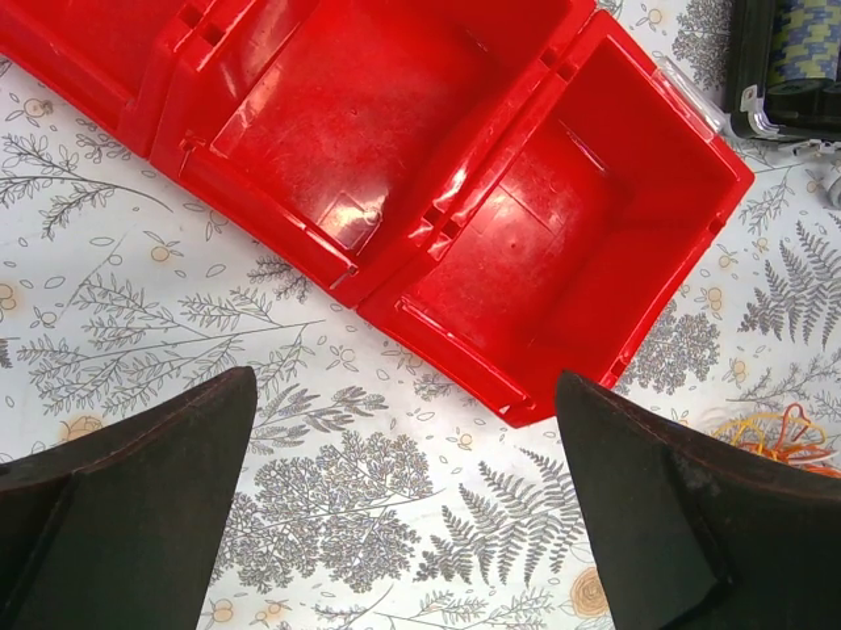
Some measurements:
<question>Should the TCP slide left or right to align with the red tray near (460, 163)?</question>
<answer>Right</answer>
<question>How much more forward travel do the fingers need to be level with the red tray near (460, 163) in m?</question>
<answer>0.115 meters</answer>
